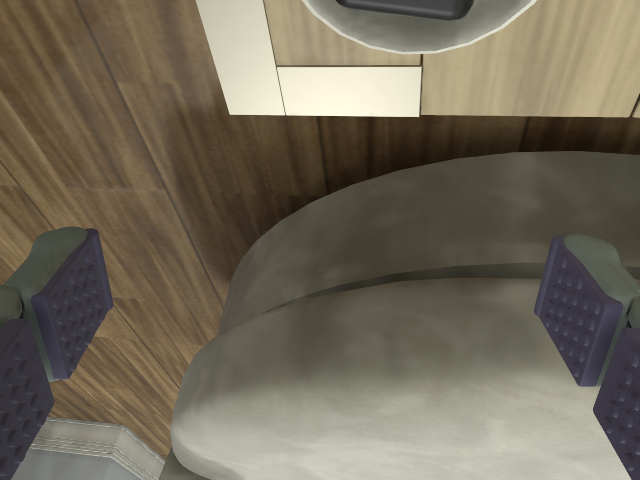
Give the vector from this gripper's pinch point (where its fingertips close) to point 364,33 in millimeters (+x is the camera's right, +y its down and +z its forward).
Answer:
(14, -75, 48)

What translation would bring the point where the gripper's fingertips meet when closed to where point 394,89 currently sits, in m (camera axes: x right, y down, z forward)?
(0.046, -0.102, 0.218)

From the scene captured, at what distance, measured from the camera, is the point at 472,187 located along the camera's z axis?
861 millimetres

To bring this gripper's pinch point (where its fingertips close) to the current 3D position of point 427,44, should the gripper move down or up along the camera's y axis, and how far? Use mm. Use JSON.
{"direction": "up", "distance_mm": 72}

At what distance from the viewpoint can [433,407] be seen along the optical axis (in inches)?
25.78

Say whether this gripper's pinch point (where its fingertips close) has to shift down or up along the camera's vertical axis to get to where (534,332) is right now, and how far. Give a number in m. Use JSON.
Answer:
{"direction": "down", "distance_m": 0.095}

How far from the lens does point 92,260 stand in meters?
0.13

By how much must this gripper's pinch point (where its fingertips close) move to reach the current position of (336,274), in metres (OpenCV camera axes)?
(0.025, 0.047, 0.747)

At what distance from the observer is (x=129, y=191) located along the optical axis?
124.7 cm

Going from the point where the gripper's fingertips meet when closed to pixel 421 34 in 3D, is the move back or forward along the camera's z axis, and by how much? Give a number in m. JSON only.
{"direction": "forward", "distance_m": 0.050}

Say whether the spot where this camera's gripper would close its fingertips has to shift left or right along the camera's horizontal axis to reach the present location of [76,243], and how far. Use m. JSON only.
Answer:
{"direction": "left", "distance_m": 0.055}

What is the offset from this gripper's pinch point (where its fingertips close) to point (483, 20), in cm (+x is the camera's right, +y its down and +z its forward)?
(5.1, -7.7, 4.1)

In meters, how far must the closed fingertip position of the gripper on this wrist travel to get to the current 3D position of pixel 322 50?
0.24

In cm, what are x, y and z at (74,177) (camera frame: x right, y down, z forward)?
(-53.3, -13.6, 123.3)

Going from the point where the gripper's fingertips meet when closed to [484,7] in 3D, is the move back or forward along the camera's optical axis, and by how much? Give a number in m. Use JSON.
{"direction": "forward", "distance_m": 0.043}

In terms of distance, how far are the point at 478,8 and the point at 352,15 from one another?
0.134ft

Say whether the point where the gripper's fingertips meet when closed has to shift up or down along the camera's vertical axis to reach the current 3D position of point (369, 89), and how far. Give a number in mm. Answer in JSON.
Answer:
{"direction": "up", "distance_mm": 102}

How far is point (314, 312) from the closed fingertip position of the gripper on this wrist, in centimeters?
62.3
